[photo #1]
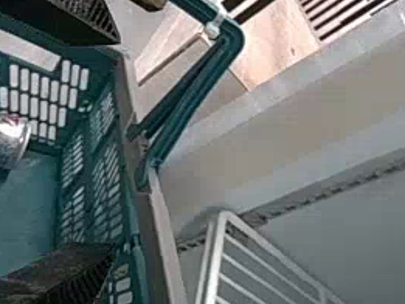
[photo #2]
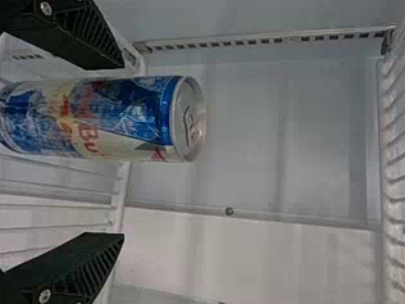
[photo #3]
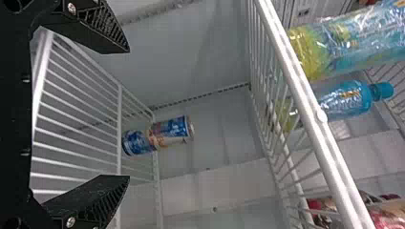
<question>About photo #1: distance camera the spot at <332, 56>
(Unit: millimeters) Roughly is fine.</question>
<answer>It's roughly 200 millimetres from the lens.</answer>
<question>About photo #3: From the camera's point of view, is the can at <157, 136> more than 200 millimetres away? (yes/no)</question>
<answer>Yes</answer>
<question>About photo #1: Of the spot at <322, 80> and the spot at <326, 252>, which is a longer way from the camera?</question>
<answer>My answer is the spot at <326, 252>.</answer>
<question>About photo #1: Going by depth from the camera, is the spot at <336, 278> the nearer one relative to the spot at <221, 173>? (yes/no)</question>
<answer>No</answer>
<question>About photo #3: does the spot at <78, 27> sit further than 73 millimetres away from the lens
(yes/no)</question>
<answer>Yes</answer>
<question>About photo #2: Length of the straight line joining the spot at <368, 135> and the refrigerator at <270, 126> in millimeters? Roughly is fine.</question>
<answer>The distance is about 105 millimetres.</answer>
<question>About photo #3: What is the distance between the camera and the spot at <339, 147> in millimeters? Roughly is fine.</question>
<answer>I'd say 449 millimetres.</answer>
